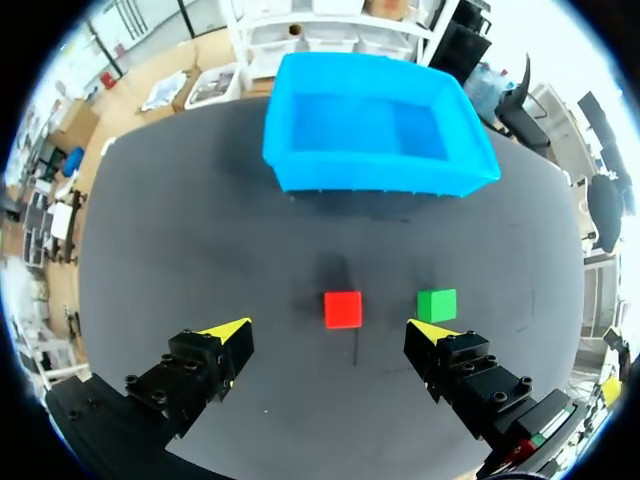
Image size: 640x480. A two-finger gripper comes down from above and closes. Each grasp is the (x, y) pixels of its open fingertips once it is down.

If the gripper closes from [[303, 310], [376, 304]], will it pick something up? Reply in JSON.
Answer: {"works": true}

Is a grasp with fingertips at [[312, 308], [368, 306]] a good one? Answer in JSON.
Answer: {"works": true}

